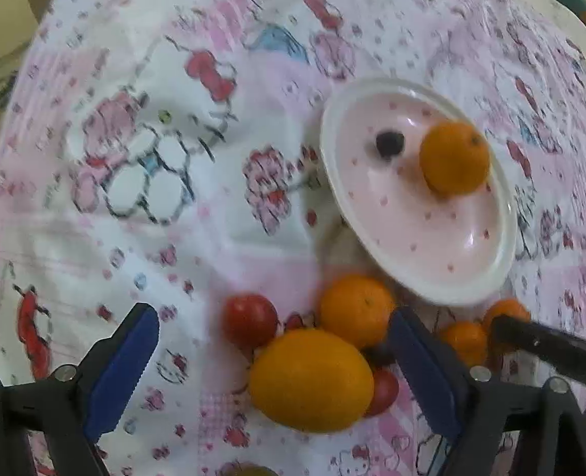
From this vantage point, how far off is pixel (x=240, y=378)? I need it in mm.
162 millimetres
From where the camera stands, is pixel (x=359, y=256) or pixel (x=470, y=108) closer?
pixel (x=359, y=256)
Is pixel (x=287, y=261) nearer to the camera than pixel (x=341, y=366), or the other way round?
pixel (x=341, y=366)
From this vantage point, how far off is pixel (x=152, y=202)? I need it in mm.
164 millimetres
Distance of pixel (x=240, y=378) relative to pixel (x=470, y=108)? I need it in mm.
332 millimetres
Please report the distance between the lens and pixel (x=21, y=167). I need it in mm.
170 millimetres
So how far is pixel (x=287, y=261) from pixel (x=152, y=202)? I need it in mm.
86 millimetres
